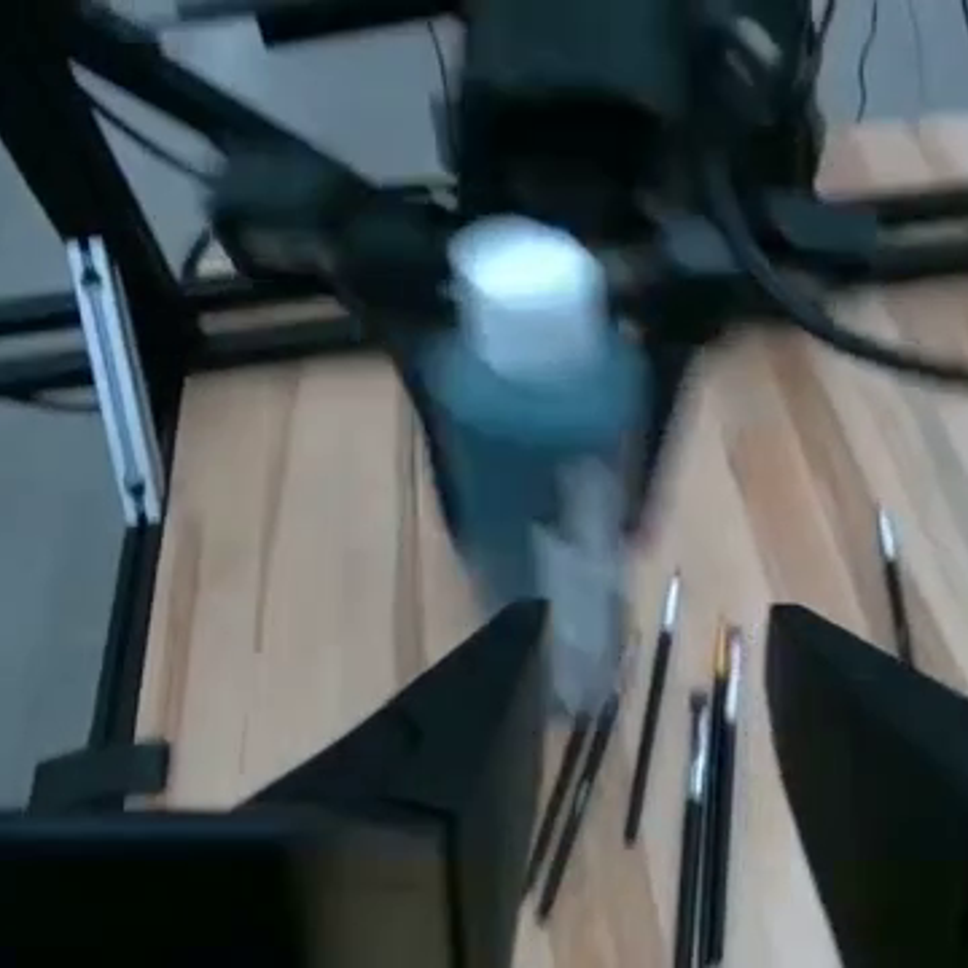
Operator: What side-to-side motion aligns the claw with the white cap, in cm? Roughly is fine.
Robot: 2 cm left
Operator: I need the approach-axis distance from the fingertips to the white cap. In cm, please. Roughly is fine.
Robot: ~10 cm
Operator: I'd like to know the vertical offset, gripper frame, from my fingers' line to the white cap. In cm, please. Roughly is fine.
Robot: 3 cm up
